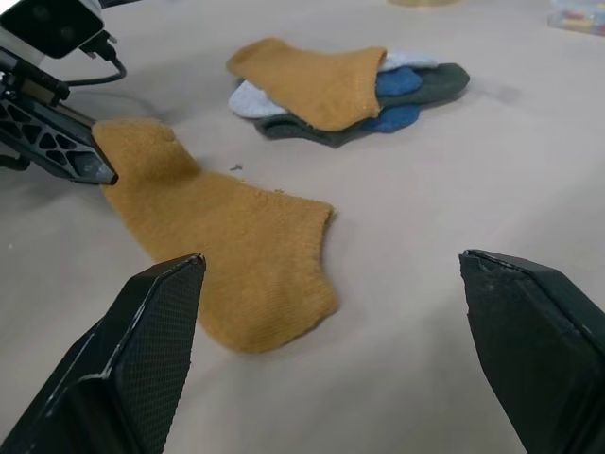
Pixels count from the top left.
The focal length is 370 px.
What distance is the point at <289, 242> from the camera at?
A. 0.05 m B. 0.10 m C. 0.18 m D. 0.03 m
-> C
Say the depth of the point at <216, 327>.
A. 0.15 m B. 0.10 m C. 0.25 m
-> A
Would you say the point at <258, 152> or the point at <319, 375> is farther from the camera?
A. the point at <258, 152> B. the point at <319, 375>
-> A
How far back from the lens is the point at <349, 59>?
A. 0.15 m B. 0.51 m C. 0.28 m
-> C
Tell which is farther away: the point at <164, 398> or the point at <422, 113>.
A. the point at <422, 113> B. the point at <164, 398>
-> A
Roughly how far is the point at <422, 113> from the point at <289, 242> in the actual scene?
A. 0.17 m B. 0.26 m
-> A
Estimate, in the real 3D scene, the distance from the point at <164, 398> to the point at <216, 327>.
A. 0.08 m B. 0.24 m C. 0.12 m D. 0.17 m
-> A
